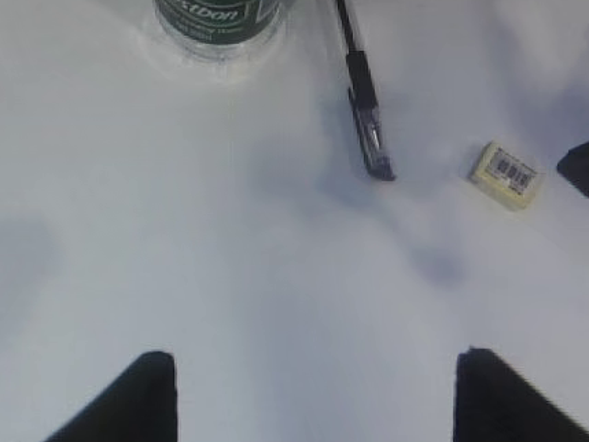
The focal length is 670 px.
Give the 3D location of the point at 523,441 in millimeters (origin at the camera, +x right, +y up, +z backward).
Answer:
(30, -29, -88)

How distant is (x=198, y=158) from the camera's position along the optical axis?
1.075 feet

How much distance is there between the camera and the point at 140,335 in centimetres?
30.9

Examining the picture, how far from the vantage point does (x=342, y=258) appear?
0.329 metres

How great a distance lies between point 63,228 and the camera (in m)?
0.313

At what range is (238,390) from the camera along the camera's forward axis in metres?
0.311

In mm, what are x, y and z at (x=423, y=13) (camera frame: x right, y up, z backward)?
(69, 110, -359)

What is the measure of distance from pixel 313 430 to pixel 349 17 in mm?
208

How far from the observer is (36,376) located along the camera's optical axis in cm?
30.0

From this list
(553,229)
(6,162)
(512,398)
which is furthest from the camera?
(553,229)

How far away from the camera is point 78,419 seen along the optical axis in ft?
0.308

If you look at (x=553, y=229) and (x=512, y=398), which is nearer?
(x=512, y=398)

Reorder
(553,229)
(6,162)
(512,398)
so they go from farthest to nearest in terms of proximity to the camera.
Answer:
1. (553,229)
2. (6,162)
3. (512,398)

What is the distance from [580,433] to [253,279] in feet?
0.783

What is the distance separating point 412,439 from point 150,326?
134 millimetres

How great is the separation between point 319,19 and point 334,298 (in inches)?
5.66

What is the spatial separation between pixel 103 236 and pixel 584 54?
27.0 cm

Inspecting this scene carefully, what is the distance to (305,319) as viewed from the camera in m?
0.321

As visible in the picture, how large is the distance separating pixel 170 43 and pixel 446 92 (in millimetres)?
143

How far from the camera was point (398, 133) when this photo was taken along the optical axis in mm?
345

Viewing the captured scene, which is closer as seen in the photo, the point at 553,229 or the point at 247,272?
the point at 247,272

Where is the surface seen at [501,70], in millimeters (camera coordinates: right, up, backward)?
(110, 80, -359)
